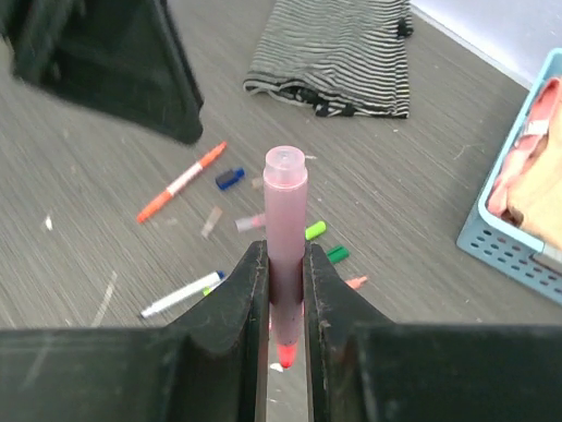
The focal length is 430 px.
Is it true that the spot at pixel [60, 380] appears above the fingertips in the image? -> no
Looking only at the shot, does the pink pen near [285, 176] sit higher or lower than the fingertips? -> higher
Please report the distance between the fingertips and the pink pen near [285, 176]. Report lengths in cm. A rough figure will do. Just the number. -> 5
